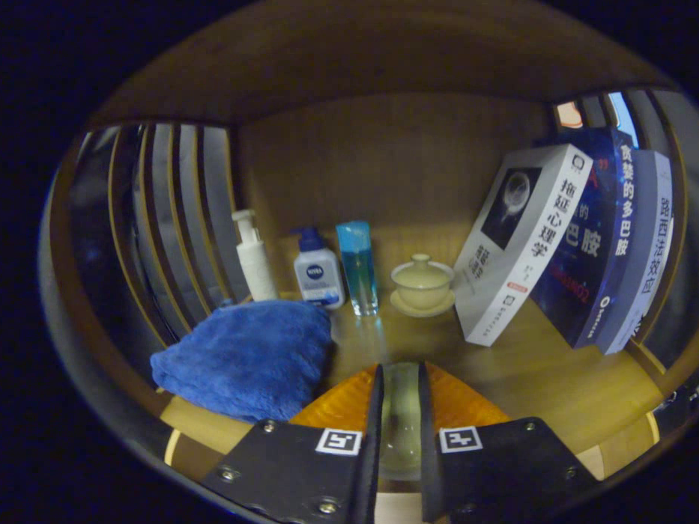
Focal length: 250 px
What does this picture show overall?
A gripper reaches into a wooden shelf space that holds a blue cloth, some bottles, a lidded cup and a few books.

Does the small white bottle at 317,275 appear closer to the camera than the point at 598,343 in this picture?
no

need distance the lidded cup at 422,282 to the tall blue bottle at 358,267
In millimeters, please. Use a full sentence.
The estimated distance from the tall blue bottle at 358,267 to the lidded cup at 422,282 is 83 mm.

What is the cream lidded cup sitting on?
A matching saucer

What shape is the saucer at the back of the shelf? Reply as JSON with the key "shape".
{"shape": "round"}

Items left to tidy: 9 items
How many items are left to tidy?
There are 9 items left to tidy.

